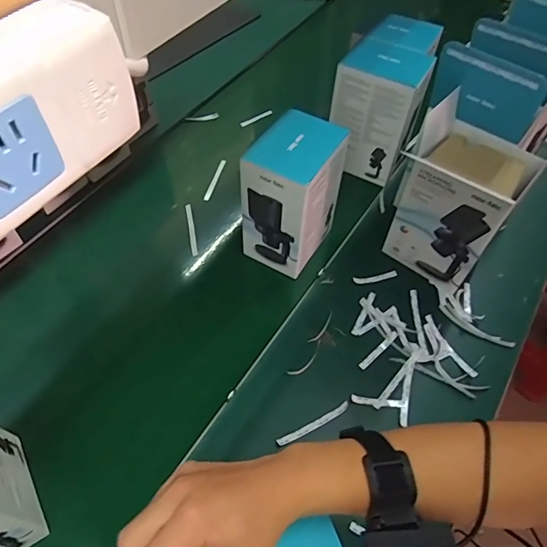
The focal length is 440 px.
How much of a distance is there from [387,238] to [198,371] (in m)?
0.422

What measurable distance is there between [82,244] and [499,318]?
87.2cm

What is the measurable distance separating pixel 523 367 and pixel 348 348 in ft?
3.206

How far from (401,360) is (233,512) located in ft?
1.621

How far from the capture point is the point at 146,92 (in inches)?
38.75

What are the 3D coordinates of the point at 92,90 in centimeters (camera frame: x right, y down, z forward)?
(-6.7, -6.8, 16.3)

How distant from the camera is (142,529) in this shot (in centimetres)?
30.2

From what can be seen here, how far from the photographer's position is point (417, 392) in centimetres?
70.0

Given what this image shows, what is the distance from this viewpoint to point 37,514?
0.574 meters

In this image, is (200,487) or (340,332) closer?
(200,487)

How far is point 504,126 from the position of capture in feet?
2.172

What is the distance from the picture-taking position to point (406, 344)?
74.6cm

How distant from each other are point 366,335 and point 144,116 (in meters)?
0.668

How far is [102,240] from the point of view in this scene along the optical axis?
1.017 metres

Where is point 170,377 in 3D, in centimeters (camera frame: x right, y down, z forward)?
(-18.5, 18.7, 78.9)

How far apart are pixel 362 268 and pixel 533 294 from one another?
1.013 ft

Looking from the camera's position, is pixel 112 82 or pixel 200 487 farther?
pixel 200 487

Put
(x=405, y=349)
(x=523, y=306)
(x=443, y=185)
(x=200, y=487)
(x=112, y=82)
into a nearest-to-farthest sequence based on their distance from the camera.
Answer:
1. (x=112, y=82)
2. (x=200, y=487)
3. (x=443, y=185)
4. (x=405, y=349)
5. (x=523, y=306)

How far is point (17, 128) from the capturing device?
0.145 metres

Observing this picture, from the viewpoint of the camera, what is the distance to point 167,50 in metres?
1.342

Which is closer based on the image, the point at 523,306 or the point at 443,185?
the point at 443,185

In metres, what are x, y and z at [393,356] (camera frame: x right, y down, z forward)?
(0.197, 0.137, 0.737)

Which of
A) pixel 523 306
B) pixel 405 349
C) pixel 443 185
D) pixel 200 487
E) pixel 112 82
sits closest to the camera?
pixel 112 82
